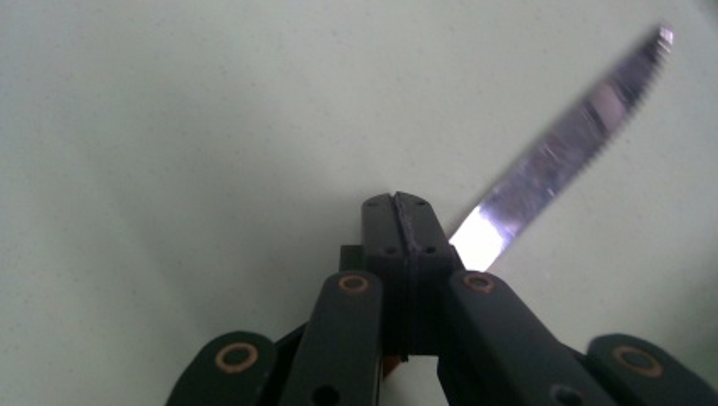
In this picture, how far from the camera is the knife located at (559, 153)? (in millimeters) 112 mm
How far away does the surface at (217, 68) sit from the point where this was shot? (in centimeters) 11.6 cm
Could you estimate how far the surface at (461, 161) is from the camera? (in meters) 0.113 m
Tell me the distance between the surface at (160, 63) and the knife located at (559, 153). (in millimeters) 128 mm
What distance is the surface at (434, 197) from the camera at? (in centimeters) 11.3 cm
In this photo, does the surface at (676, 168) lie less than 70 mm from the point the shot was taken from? no
